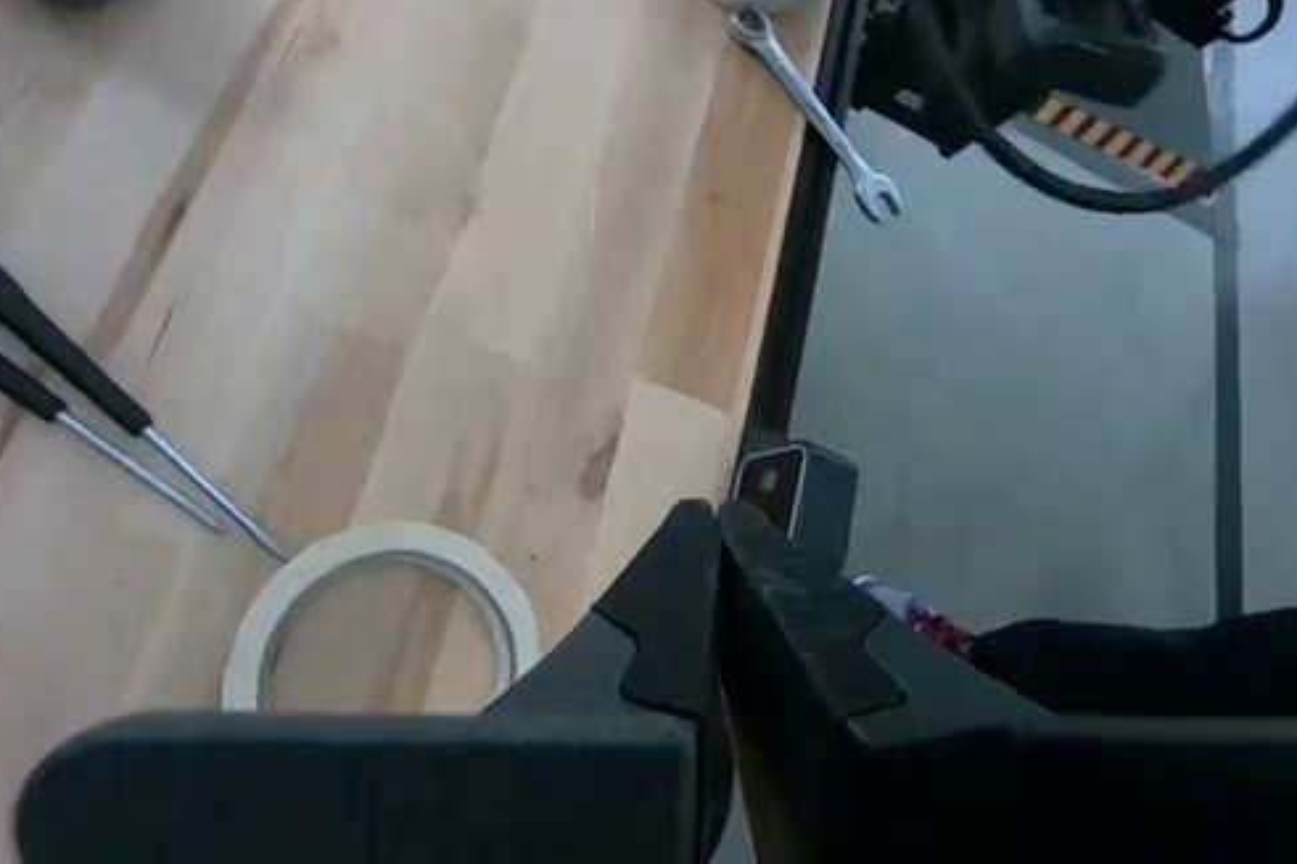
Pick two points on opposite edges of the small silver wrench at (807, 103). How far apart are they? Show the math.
Actual size ~ 13.0 cm
Edges: (736, 8), (891, 215)
Apparent size = sqrt((891 - 736)**2 + (215 - 8)**2) = 259 px
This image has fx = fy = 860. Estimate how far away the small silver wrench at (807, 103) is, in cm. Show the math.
Depth = focal length * actual size / apparent size = 860 * 13.0 / 259 = 43.2 cm
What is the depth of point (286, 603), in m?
0.269
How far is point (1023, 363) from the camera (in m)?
1.554
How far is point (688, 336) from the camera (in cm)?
37.0
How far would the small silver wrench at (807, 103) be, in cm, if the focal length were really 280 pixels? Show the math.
Depth = focal length * actual size / apparent size = 280 * 13.0 / 259 = 14.1 cm
